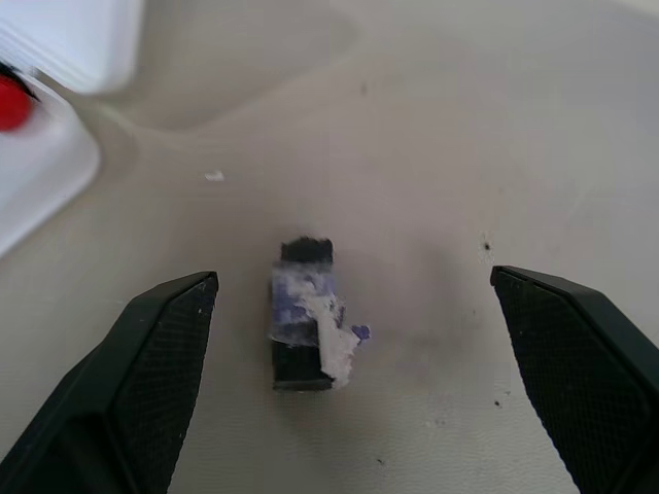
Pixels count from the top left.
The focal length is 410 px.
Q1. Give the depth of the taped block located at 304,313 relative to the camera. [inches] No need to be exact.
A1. 4 inches

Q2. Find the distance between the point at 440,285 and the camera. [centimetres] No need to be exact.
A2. 12 centimetres

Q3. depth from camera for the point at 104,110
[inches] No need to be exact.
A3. 5 inches

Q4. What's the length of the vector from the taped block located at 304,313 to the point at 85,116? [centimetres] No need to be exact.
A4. 10 centimetres

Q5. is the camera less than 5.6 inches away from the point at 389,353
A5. yes

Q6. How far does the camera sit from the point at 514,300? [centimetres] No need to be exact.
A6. 9 centimetres

